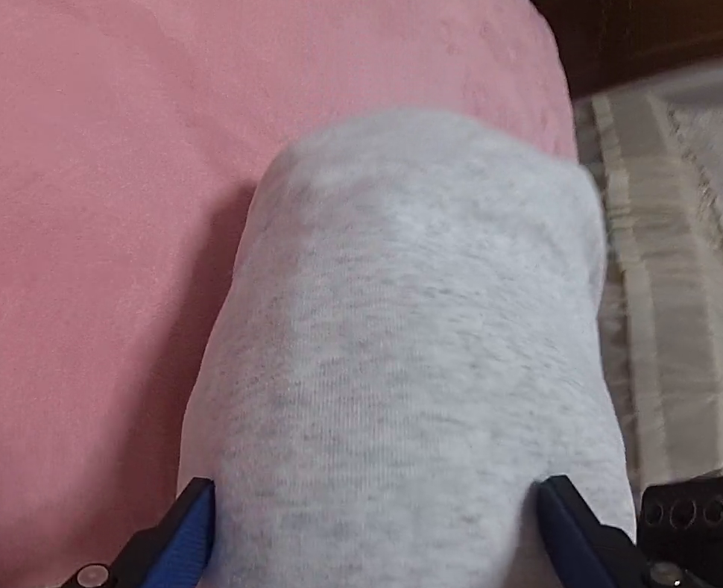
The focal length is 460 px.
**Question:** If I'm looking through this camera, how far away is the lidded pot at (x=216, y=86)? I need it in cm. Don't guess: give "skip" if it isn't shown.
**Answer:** skip

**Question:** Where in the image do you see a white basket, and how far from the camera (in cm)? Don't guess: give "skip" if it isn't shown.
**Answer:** skip

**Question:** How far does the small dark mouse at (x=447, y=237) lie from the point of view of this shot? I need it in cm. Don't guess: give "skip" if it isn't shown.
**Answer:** skip

**Question:** Can you measure the folded light grey garment at (x=396, y=399) to the spot at pixel (x=415, y=225)? I need it in cm. Don't guess: give "skip" if it isn't shown.
**Answer:** 6.2

